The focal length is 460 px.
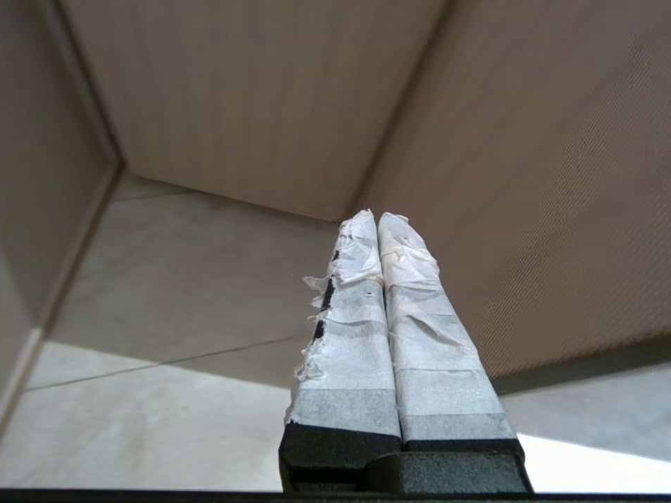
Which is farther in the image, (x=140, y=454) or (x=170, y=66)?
(x=140, y=454)

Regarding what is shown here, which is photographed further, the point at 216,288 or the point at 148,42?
the point at 216,288

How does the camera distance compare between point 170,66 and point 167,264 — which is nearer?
point 170,66

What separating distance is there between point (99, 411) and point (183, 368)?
146mm

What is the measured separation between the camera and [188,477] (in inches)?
28.68

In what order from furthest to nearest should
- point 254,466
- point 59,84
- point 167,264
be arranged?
1. point 167,264
2. point 254,466
3. point 59,84

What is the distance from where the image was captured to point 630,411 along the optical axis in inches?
36.85

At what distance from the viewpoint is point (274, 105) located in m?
0.640

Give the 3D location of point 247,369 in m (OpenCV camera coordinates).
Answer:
(-0.162, 0.214, 0.820)

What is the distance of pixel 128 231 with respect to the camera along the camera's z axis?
0.877 meters

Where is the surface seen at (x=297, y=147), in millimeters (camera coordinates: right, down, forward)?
(-61, -165, 721)

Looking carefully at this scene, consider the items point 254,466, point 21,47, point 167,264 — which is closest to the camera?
point 21,47

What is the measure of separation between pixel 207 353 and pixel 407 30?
24.32 inches

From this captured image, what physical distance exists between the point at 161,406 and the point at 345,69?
2.015ft

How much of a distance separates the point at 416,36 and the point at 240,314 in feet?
1.883

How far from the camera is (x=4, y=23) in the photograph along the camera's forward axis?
0.511 meters

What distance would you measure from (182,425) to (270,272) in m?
0.318

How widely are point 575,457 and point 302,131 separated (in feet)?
2.652

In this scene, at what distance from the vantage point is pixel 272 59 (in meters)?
0.563

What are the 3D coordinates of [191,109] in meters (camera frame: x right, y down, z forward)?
(-0.217, -0.213, 0.678)

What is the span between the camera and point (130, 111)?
0.705m

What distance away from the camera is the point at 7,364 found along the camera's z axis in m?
0.687

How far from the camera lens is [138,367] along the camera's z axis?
0.781 metres
